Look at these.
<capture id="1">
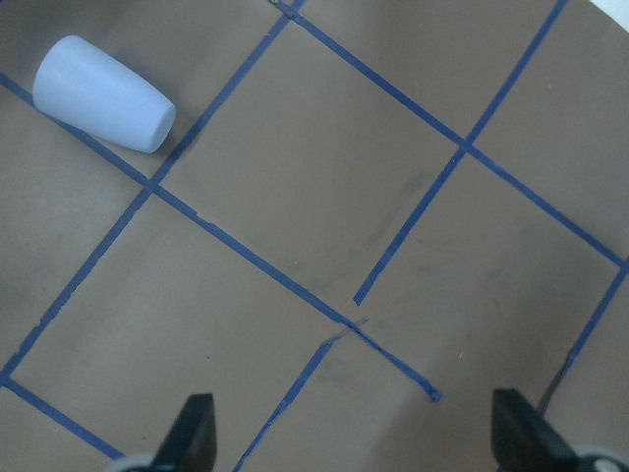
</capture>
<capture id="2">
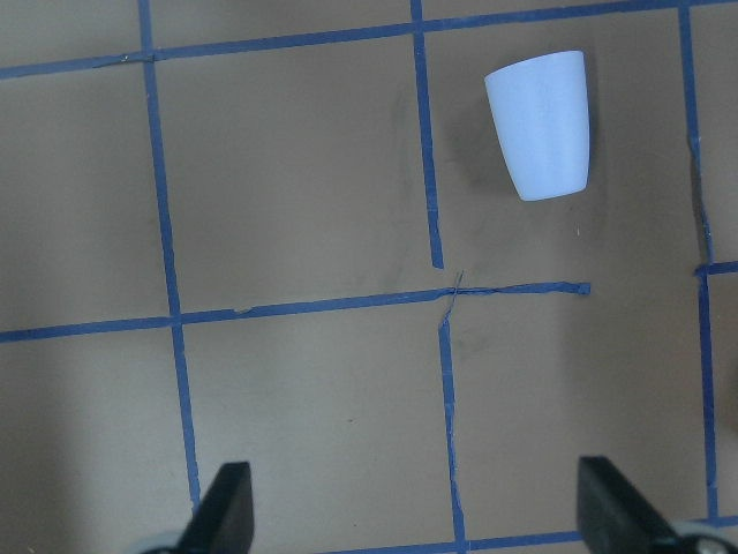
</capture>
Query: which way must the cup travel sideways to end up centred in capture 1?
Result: Right.
